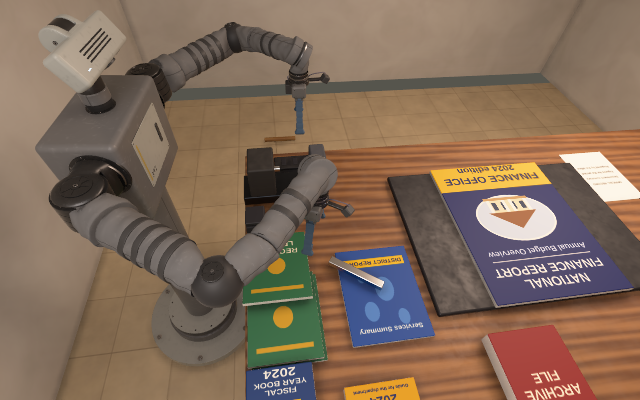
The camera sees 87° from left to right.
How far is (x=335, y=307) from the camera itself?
1099 mm

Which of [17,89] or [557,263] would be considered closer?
[557,263]

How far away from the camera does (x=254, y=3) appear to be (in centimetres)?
275.3

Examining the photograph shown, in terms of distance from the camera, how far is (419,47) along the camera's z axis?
3.244 metres

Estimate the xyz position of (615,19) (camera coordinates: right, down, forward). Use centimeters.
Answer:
(247.3, -151.1, 283.0)

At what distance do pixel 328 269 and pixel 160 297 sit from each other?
1.135 metres

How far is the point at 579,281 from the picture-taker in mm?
1148

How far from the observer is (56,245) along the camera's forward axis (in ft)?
5.384

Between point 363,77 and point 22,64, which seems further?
point 363,77

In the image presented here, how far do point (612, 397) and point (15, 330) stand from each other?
2.085 m

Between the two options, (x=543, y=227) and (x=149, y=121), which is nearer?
(x=149, y=121)

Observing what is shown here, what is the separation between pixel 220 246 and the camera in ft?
6.903

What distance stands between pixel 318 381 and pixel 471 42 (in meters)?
3.428

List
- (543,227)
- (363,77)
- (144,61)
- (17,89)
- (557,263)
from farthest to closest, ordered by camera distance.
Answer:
(363,77) → (144,61) → (17,89) → (543,227) → (557,263)

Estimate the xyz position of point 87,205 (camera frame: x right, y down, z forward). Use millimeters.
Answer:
(-469, 11, 682)

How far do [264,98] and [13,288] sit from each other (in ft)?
7.667

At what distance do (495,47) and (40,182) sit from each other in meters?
3.808

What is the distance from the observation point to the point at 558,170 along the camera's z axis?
5.019 feet

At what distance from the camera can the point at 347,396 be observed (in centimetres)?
91.1

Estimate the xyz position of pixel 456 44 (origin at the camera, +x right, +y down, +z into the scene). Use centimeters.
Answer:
(132.2, -150.6, 327.5)

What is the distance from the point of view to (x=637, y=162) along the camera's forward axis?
1.619 m

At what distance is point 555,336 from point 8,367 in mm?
1945

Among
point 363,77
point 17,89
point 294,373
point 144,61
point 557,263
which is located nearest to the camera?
point 294,373
